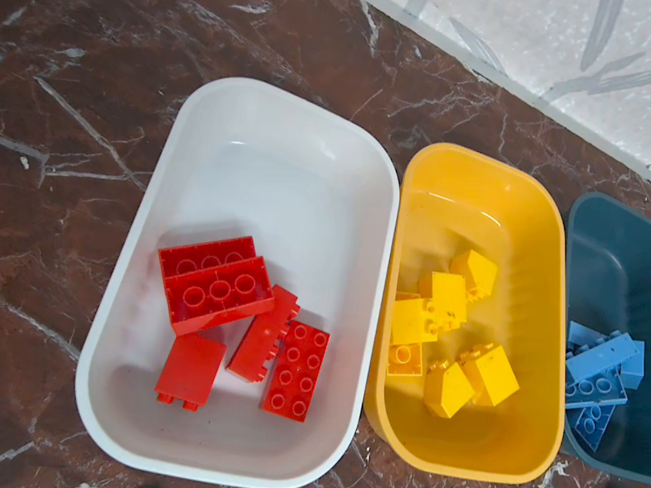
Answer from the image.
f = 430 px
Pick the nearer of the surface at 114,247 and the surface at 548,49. surface at 114,247
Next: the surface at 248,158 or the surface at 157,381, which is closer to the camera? surface at 157,381
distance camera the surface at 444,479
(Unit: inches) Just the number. 13.9
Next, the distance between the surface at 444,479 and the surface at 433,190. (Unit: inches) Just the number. 9.5
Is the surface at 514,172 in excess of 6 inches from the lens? Yes
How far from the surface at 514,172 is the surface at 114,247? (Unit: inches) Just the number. 12.9
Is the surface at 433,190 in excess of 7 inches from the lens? Yes
